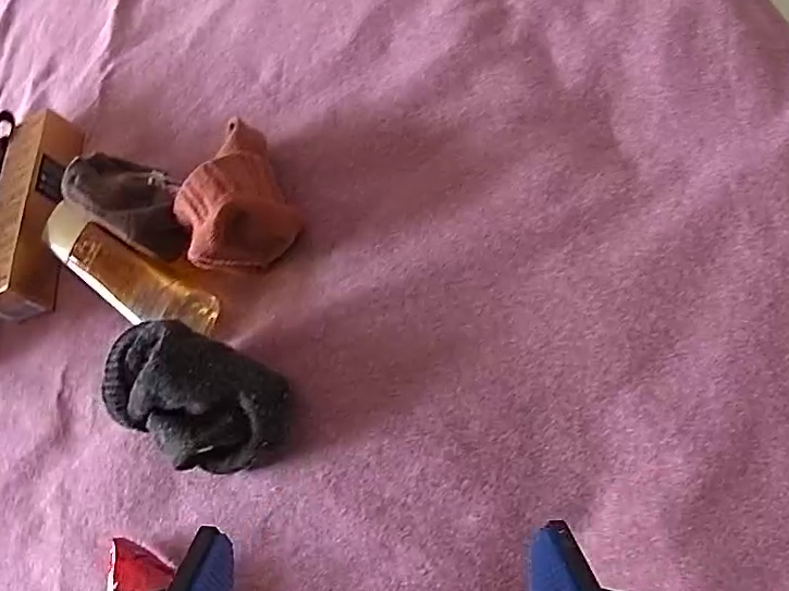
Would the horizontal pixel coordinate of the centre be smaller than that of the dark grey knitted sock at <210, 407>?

no

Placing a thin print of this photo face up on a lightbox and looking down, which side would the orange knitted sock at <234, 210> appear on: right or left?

left

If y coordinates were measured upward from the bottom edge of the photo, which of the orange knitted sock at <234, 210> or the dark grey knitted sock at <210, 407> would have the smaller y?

the dark grey knitted sock

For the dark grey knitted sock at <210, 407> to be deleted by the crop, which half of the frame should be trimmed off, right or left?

left

